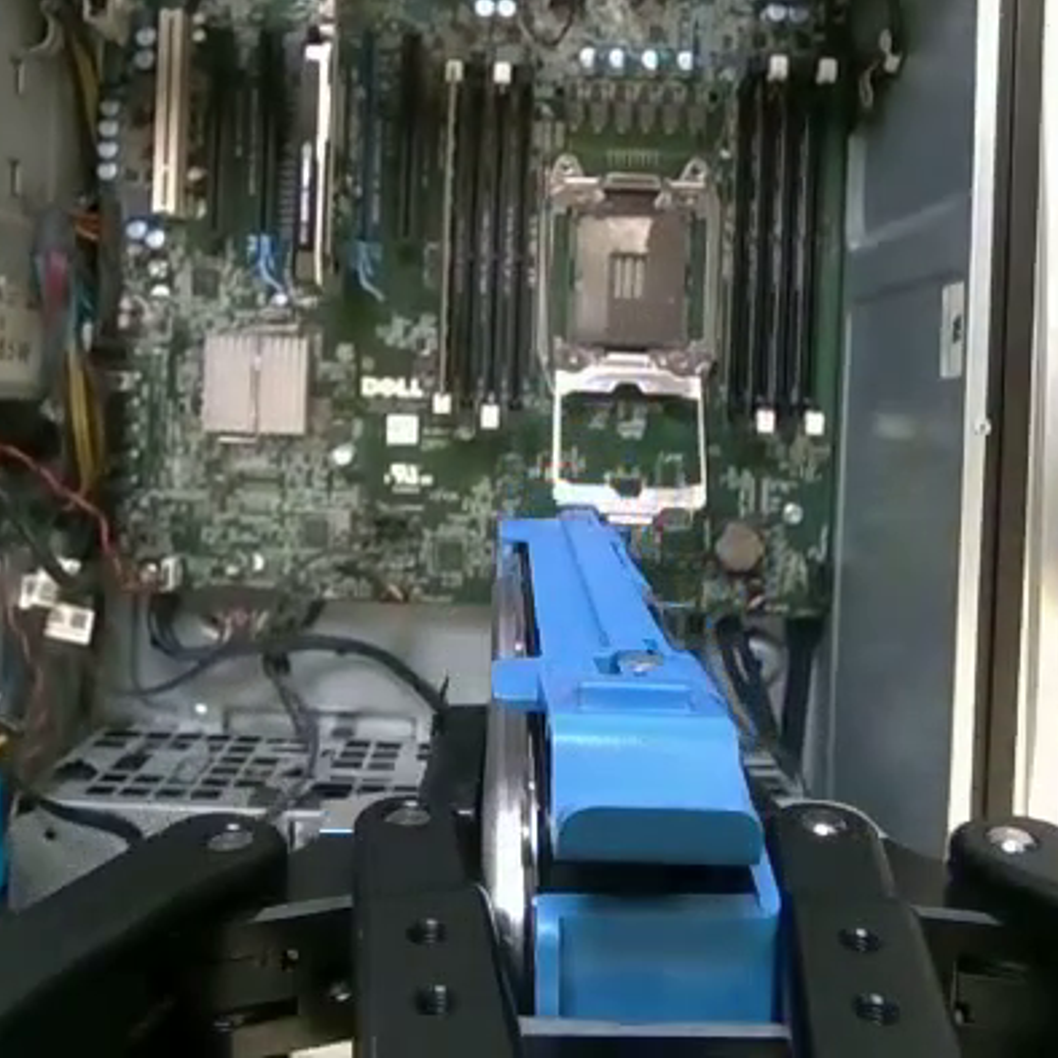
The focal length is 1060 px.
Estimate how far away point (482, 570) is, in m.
0.460
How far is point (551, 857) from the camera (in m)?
0.094
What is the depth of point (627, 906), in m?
0.090
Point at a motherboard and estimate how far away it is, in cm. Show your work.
Position in the image: (482, 210)
Edge pixels: (116, 264), (839, 264)
Span in the image = 839 − 116 = 723 px
Physical span ≈ 31.4 cm
Depth = focal length × physical span ÷ span in the image = 1060 × 31.4 ÷ 723 = 46.0 cm
